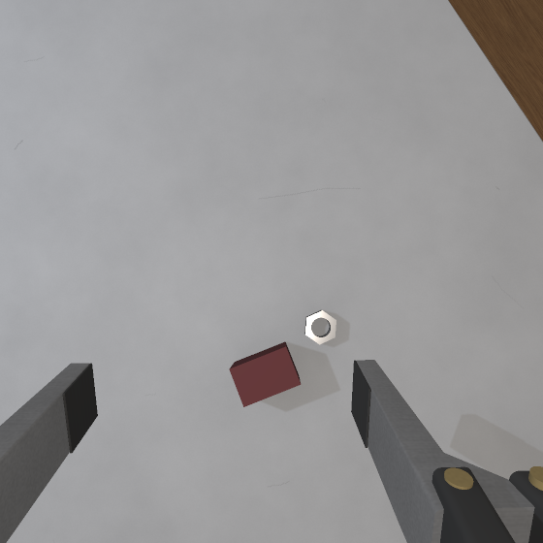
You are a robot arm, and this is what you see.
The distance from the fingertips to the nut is 147 mm.
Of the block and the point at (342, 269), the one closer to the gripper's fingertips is the block.
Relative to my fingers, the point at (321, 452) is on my right.
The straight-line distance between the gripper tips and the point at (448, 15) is 301 mm.
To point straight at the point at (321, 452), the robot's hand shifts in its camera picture down.
